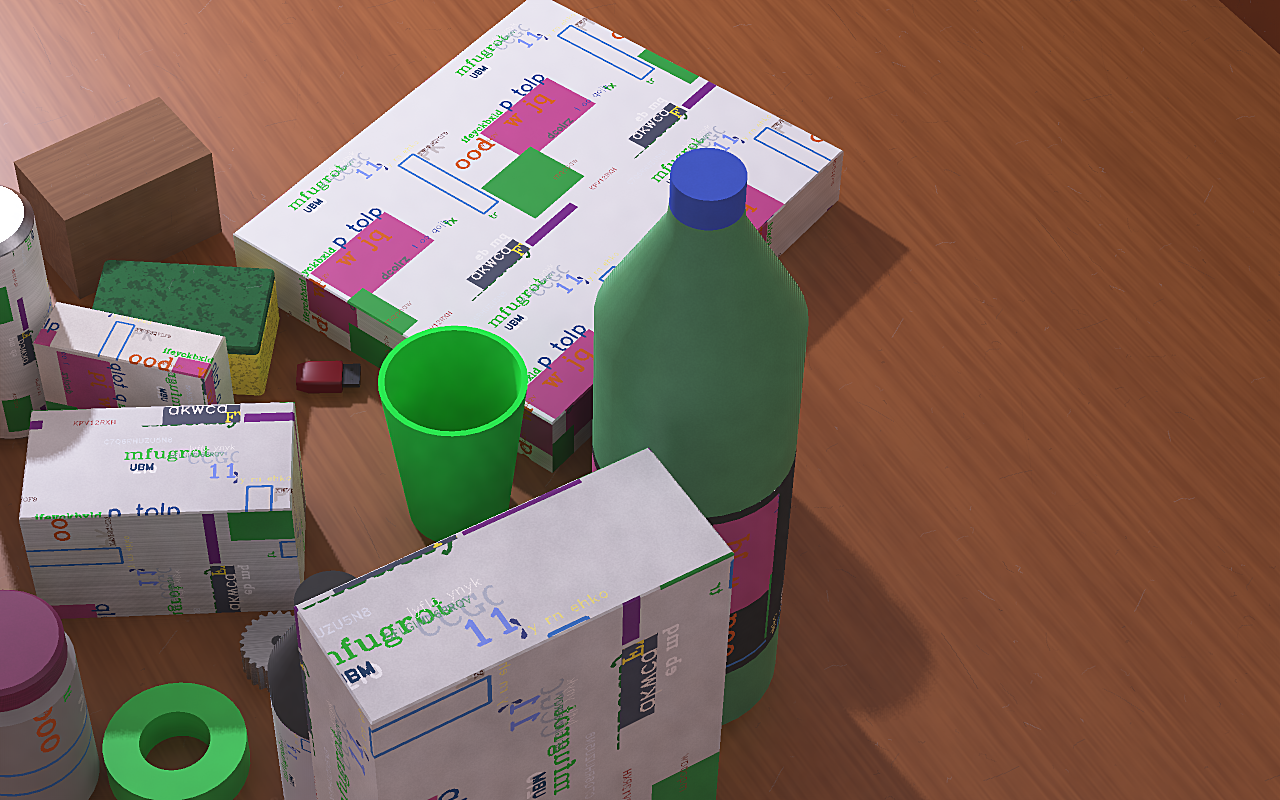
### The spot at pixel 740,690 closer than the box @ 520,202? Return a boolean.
true

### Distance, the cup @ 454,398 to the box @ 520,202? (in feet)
0.5

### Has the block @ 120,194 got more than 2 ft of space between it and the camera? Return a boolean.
true

